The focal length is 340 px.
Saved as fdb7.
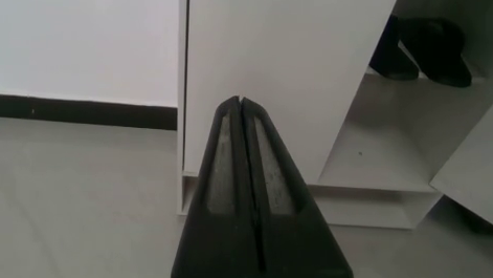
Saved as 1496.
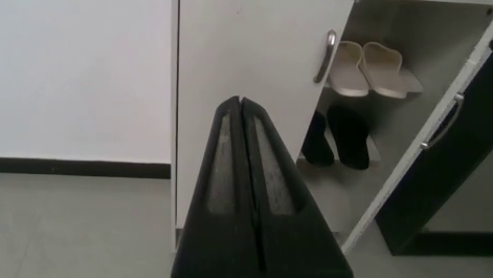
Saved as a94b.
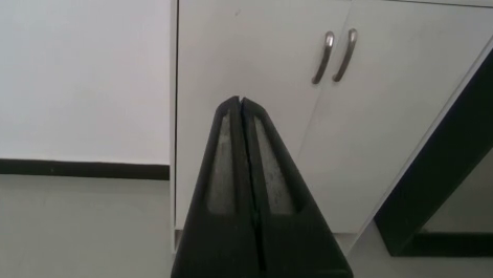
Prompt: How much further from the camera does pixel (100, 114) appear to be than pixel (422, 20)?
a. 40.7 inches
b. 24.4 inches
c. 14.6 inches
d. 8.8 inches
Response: c

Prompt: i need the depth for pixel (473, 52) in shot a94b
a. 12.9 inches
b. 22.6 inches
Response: b

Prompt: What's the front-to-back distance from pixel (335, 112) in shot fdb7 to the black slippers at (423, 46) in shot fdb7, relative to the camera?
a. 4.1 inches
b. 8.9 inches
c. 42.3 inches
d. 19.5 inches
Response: a

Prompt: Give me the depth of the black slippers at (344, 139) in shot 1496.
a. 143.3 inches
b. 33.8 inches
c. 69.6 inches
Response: b

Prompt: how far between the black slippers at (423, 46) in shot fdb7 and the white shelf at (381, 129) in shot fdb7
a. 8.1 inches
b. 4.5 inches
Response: a

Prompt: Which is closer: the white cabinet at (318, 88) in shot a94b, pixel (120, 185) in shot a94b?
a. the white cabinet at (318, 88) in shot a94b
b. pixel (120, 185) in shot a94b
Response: a

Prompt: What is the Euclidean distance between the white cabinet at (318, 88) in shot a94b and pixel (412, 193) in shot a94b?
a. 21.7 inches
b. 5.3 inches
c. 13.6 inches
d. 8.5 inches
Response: a

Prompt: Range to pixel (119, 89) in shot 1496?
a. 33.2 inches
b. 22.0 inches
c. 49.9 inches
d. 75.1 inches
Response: a

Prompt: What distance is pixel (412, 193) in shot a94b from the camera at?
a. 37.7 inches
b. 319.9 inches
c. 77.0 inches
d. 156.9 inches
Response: a

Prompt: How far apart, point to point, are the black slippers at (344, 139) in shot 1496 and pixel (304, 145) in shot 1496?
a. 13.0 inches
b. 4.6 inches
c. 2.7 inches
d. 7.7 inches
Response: b

